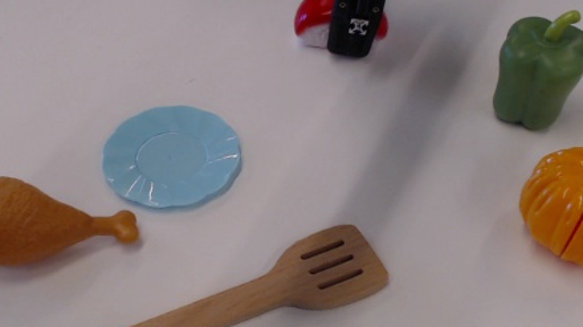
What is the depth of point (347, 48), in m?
0.516
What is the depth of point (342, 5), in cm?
48.1
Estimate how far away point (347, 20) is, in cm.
48.9
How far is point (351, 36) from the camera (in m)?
0.509
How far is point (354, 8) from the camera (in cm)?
48.2
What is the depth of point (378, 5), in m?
0.481
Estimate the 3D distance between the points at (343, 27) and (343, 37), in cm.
1.6
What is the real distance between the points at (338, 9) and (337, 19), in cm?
0.7
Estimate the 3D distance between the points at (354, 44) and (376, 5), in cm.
3.9
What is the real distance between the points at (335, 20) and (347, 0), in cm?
1.7
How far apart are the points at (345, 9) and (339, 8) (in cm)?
0.3
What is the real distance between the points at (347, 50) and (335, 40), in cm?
1.7
